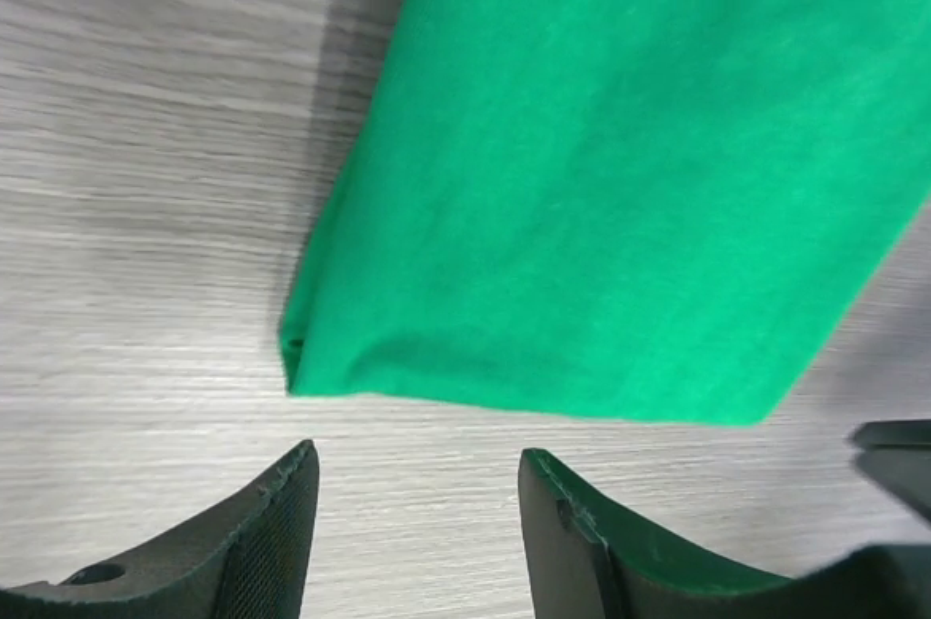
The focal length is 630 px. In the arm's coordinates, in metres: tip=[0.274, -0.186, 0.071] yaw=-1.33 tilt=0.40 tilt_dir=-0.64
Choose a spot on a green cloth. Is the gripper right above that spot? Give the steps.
Green cloth: at (610, 207)
Spot straight below the gripper: (371, 346)
Offset right in the image ≈ 0.077 m
Offset up in the image ≈ 0.036 m
Image right, in the arm's axes = (cos(yaw), sin(yaw)) = (cos(-1.33), sin(-1.33)) = (0.238, -0.971)
Image up, in the arm's axes = (-sin(yaw), cos(yaw)) = (0.971, 0.238)
Move = offset right × image right + offset up × image up = 0.077 × (0.238, -0.971) + 0.036 × (0.971, 0.238) = (0.053, -0.066) m
New position = tip + move = (0.274, -0.186) + (0.053, -0.066) = (0.327, -0.252) m
Distance to move = √(0.053² + (-0.066)²) = 0.085 m
Lined up (within 0.02 m)? 0.085 ≥ 0.02, so no
